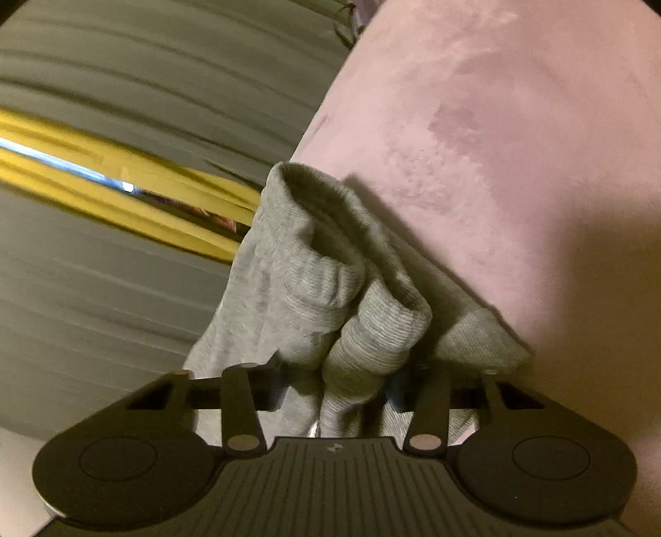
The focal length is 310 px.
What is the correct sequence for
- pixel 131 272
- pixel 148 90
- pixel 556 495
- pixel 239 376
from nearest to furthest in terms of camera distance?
pixel 556 495, pixel 239 376, pixel 148 90, pixel 131 272

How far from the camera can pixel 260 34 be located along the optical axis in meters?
0.79

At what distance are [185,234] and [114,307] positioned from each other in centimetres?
43.2

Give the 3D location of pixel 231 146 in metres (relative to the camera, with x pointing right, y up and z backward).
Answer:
(-0.380, 0.465, -0.968)

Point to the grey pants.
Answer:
(331, 289)

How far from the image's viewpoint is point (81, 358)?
37.13 inches

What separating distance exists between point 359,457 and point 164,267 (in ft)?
3.91

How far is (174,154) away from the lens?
90.1 cm

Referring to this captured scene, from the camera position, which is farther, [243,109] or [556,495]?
[243,109]

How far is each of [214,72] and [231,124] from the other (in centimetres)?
20.4

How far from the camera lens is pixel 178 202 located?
964 millimetres

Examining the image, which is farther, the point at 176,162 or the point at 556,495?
the point at 176,162

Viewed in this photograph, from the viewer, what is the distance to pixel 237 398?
0.245 ft

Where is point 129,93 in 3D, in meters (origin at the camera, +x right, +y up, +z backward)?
(-0.709, 0.625, -0.722)

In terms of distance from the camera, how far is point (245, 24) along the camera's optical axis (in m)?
0.75

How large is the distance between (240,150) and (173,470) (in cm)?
111.0

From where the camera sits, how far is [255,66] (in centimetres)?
84.9

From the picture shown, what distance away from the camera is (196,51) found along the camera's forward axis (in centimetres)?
74.2
